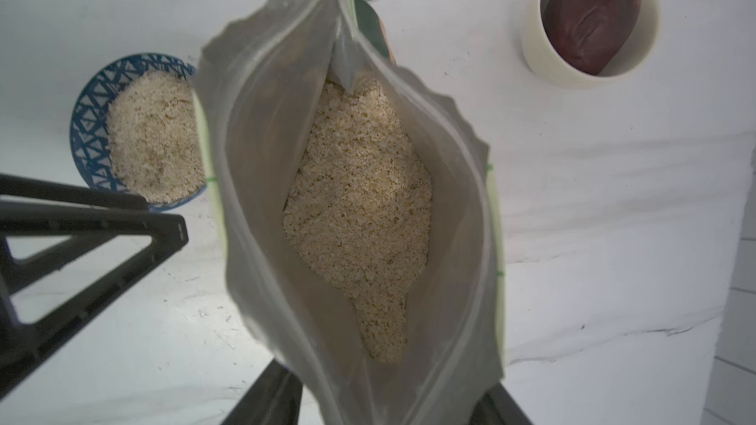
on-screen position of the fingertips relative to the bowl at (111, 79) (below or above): below
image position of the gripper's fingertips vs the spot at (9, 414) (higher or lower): higher
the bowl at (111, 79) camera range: 0.22 meters
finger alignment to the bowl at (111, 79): 0.21 meters to the left / 0.07 meters up
